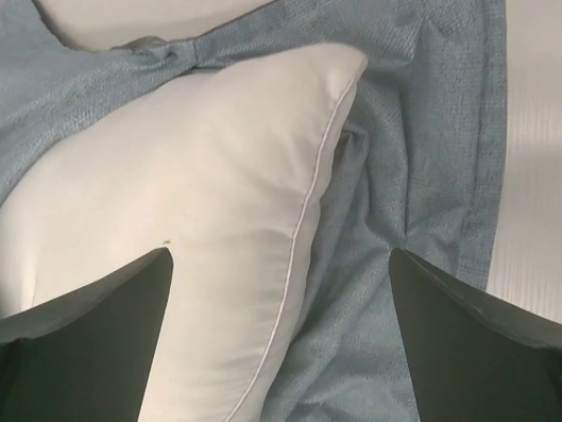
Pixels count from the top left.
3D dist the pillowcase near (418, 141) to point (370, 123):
3.7 cm
